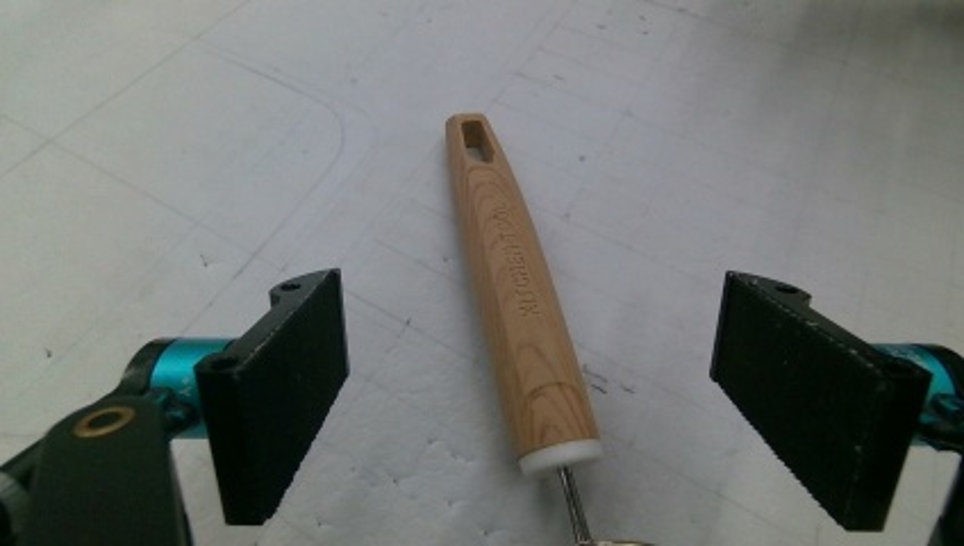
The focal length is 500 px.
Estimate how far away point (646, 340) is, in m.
0.148
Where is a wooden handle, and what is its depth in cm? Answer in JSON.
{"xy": [546, 410], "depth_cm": 11.6}
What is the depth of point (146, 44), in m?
0.213
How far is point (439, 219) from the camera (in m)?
0.169
